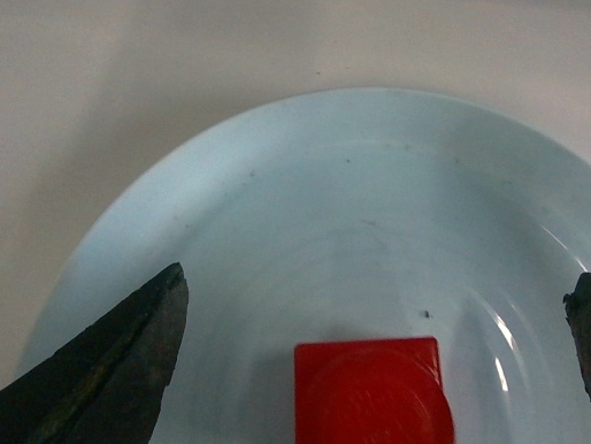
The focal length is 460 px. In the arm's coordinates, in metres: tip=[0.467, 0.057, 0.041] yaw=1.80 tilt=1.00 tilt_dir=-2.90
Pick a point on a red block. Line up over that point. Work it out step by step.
Red block: pixel (373, 390)
Going straight down, the gripper lands at: (370, 311)
Offset right in the image ≈ -0.001 m
Offset up in the image ≈ -0.023 m
Image right, in the arm's axes = (cos(yaw), sin(yaw)) = (cos(1.80), sin(1.80)) = (-0.227, 0.974)
Image up, in the arm's axes = (-sin(yaw), cos(yaw)) = (-0.974, -0.227)
Move = offset right × image right + offset up × image up = -0.001 × (-0.227, 0.974) + (-0.023) × (-0.974, -0.227) = (0.023, 0.004) m
Target = tip + move = (0.467, 0.057) + (0.023, 0.004) = (0.490, 0.061) m
Length of the move = √(0.023² + 0.004²) = 0.023 m
Lined up already (within 0.02 m)? 0.023 ≥ 0.02, so no
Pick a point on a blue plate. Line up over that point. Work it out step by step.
Blue plate: pixel (362, 191)
Going straight down, the gripper lands at: (370, 311)
Offset right in the image ≈ -0.002 m
Offset up in the image ≈ 0.037 m
Image right, in the arm's axes = (cos(yaw), sin(yaw)) = (cos(1.80), sin(1.80)) = (-0.227, 0.974)
Image up, in the arm's axes = (-sin(yaw), cos(yaw)) = (-0.974, -0.227)
Move = offset right × image right + offset up × image up = -0.002 × (-0.227, 0.974) + 0.037 × (-0.974, -0.227) = (-0.036, -0.010) m
Target = tip + move = (0.467, 0.057) + (-0.036, -0.010) = (0.431, 0.047) m
Length of the move = √((-0.036)² + (-0.010)²) = 0.037 m
Lined up already (within 0.02 m)? 0.037 ≥ 0.02, so no
